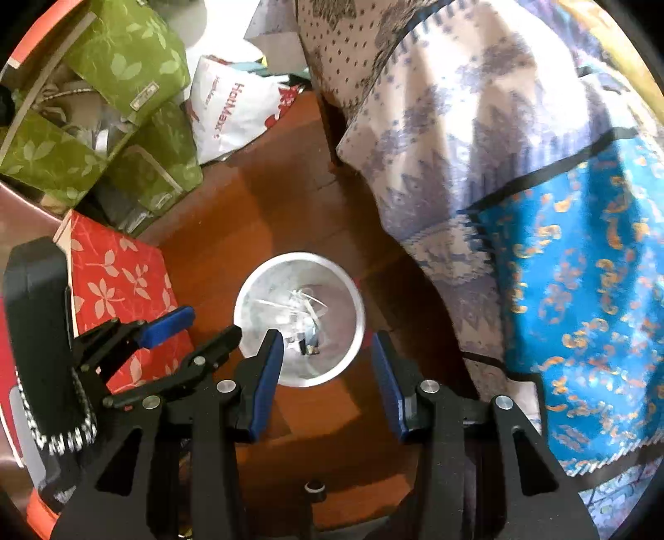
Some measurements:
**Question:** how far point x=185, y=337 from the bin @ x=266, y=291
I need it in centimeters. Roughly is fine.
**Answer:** 31cm.

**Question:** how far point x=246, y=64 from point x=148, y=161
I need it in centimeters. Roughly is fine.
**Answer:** 49cm.

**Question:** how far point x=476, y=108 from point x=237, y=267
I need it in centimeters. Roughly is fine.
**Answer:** 57cm.

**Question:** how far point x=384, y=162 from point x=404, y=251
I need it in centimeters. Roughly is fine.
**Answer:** 39cm.

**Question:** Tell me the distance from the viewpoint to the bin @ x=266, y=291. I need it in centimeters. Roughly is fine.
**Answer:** 41cm.

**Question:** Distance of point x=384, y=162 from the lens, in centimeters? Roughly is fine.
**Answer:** 17cm.

